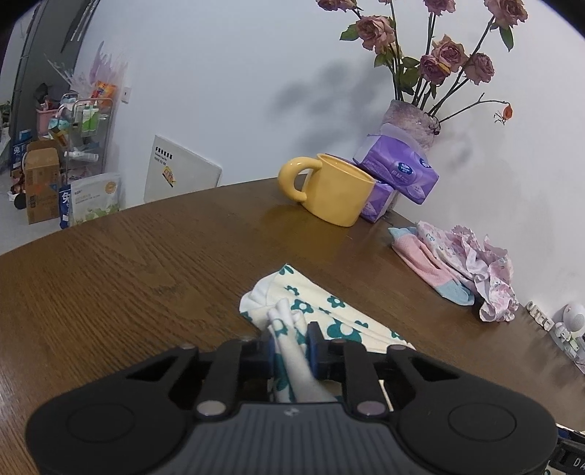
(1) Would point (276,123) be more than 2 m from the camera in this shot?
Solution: no
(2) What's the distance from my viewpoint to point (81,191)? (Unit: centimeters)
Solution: 102.0 cm
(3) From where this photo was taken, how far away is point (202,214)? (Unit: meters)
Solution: 0.270 m
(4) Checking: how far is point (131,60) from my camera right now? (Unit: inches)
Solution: 35.5 in
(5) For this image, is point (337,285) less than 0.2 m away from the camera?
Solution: no
